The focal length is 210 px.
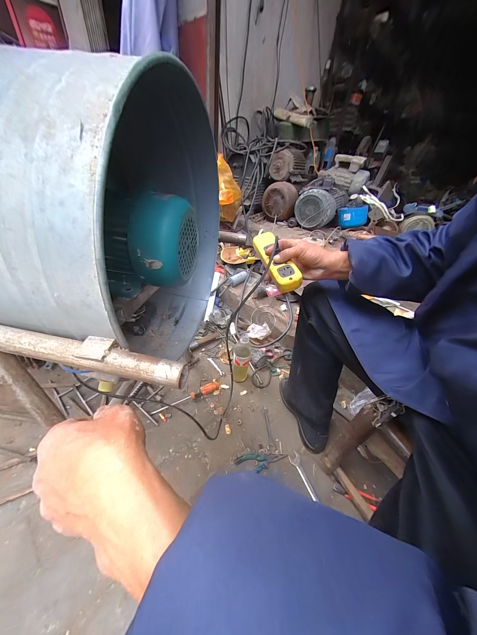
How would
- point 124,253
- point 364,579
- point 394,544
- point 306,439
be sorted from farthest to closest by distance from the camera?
point 306,439, point 124,253, point 394,544, point 364,579

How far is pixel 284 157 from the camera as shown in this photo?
1489 mm

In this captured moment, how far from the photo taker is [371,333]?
0.46m

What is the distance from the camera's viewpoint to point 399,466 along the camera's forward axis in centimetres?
46.1

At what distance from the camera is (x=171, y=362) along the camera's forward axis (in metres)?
0.20

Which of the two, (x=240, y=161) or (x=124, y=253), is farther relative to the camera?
(x=240, y=161)

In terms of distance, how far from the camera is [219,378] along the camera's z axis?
875 millimetres

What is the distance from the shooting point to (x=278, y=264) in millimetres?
482

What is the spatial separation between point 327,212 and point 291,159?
19.54 inches

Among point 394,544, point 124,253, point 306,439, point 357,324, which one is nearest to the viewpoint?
point 394,544

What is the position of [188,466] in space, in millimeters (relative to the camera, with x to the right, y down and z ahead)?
(-145, 433, 619)

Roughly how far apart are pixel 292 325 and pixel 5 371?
89.9 centimetres

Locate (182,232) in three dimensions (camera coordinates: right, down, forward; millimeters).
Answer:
(-82, -124, 313)

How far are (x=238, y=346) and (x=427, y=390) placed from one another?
0.54 m

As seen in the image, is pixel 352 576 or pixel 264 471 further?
pixel 264 471

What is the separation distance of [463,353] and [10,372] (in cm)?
51.3

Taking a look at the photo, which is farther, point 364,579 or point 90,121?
point 90,121

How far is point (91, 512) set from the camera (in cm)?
13.3

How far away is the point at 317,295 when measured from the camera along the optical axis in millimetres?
531

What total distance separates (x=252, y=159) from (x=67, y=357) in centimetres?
176.4

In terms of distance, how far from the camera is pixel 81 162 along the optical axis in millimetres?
151

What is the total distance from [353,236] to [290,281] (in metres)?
1.20

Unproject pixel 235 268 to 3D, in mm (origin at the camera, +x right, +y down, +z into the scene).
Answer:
(-17, -279, 1218)
